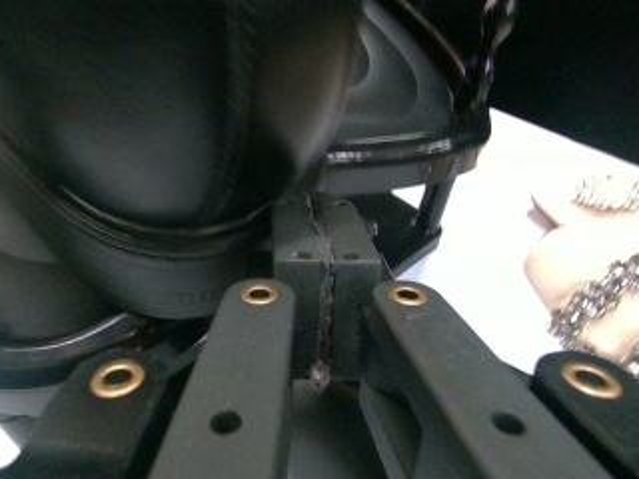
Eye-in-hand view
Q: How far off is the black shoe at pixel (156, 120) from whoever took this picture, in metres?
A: Estimated at 0.094 metres.
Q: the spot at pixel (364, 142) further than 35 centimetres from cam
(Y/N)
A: N
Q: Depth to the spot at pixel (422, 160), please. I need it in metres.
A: Looks like 0.204 metres.
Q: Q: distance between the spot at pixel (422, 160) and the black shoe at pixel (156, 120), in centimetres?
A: approx 13.8 centimetres
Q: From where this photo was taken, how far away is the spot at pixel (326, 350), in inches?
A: About 3.7 inches from the camera.
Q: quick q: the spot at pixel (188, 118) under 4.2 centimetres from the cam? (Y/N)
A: N
